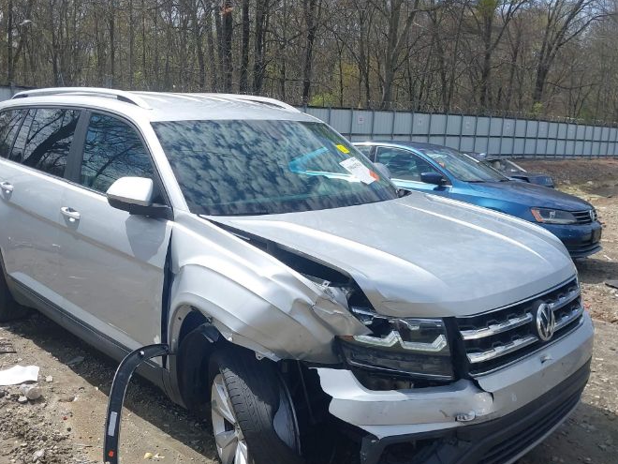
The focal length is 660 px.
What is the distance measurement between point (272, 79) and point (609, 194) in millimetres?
13977

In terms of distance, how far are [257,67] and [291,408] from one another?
2133cm

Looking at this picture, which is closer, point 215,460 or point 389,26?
point 215,460

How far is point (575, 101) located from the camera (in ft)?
186

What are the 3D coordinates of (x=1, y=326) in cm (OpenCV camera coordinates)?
(-263, 81, 549)

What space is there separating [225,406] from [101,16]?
25.9m

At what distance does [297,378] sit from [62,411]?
1.91m

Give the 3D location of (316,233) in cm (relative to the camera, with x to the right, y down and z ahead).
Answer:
(4, 1, 318)

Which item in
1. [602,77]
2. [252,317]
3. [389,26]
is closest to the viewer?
[252,317]

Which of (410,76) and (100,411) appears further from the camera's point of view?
(410,76)

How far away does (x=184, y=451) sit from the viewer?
143 inches

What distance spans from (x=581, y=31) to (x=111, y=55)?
34.5m

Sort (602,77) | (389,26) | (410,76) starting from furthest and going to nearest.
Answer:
(602,77), (410,76), (389,26)

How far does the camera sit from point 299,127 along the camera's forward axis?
452 centimetres

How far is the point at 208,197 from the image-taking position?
11.5 feet

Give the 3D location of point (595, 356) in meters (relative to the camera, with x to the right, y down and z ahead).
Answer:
(2.35, 1.03, 5.49)

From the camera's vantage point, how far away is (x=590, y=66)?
53.3 meters

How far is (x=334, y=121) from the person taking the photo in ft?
82.2

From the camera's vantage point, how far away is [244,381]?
2956 mm

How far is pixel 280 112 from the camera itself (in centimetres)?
471

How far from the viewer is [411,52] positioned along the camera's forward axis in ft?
129

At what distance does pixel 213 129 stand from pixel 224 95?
45.6 inches

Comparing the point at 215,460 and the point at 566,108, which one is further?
the point at 566,108
